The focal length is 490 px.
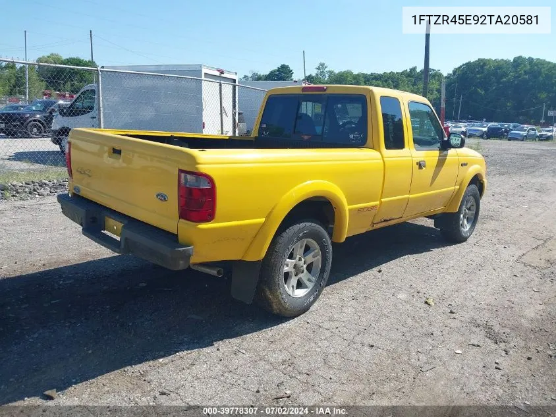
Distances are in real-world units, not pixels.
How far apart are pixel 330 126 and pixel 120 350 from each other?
312 cm

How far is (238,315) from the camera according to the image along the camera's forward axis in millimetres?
4266

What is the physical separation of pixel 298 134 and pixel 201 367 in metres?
3.04

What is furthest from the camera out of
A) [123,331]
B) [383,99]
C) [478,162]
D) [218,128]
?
[218,128]

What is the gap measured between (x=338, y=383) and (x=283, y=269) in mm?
1068

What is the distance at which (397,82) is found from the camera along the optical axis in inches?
2266

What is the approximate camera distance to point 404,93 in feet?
18.6

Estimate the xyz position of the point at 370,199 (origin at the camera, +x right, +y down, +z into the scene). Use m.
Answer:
(0.91, -0.09, 4.81)

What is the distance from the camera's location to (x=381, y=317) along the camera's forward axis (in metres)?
4.35

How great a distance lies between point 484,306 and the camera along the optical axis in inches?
185

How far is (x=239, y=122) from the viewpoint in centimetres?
1792

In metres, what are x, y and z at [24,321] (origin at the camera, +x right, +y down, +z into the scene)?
(-2.02, 0.90, 3.91)

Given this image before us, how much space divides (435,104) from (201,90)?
54.2 metres

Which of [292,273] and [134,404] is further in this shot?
[292,273]

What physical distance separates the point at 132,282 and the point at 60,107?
11.0 metres

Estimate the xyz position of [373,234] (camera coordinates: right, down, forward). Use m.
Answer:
(1.42, 0.38, 7.23)

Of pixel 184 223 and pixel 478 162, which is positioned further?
pixel 478 162

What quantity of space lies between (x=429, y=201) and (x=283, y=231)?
2.62m

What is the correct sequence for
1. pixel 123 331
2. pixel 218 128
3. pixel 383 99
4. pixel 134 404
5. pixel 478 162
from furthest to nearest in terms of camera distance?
pixel 218 128 > pixel 478 162 > pixel 383 99 > pixel 123 331 > pixel 134 404

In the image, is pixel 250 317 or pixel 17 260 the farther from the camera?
pixel 17 260

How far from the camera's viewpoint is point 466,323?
4.31m

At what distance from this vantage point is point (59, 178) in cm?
941

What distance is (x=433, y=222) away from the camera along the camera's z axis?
7.65m
